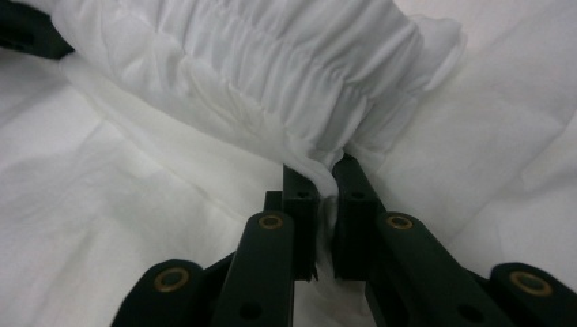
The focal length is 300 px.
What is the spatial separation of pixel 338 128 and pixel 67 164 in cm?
14.4

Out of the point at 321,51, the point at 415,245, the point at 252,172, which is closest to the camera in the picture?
the point at 415,245

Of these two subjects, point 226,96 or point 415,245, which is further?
point 226,96

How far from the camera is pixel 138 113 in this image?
0.14 m

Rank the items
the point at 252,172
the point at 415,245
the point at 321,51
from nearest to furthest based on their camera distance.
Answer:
the point at 415,245 → the point at 321,51 → the point at 252,172

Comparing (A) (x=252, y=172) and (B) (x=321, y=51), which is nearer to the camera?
(B) (x=321, y=51)

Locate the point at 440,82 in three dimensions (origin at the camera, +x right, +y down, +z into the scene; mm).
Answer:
(59, -31, 115)

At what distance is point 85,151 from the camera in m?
0.15

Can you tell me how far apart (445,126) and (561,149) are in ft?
0.16

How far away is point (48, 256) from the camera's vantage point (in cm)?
13.5

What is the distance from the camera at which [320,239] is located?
8.7cm

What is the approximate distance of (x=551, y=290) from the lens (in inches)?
2.10

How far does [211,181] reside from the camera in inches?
5.08

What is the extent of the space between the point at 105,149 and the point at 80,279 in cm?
6.2

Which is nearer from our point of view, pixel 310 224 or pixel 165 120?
pixel 310 224

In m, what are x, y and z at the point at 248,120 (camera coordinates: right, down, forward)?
(-0.014, -0.015, 0.103)

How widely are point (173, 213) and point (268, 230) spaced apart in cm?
7.0

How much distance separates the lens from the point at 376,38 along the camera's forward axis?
0.09 metres

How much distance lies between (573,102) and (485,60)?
3.9 cm

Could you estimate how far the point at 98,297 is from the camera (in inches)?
4.97

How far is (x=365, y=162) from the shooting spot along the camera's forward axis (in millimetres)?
117

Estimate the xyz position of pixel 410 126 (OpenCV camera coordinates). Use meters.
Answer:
(0.050, -0.015, 0.121)

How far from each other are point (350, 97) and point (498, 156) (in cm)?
5.7
